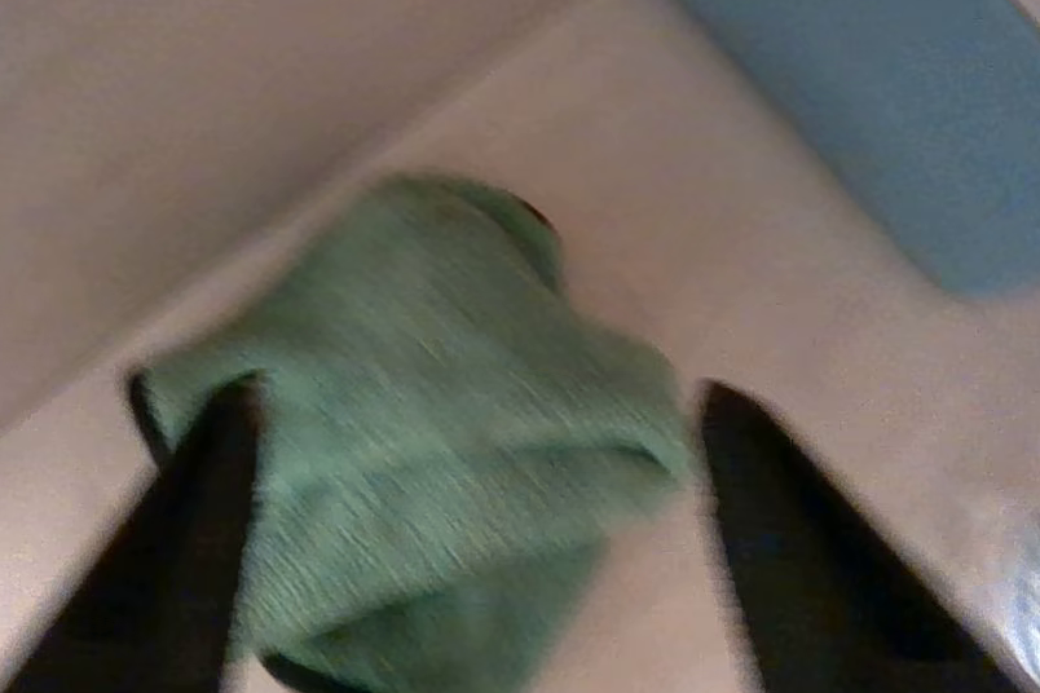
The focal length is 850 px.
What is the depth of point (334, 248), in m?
0.214
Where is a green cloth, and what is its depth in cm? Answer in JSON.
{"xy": [475, 424], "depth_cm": 19.2}
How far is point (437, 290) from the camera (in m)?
0.201
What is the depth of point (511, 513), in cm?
19.3
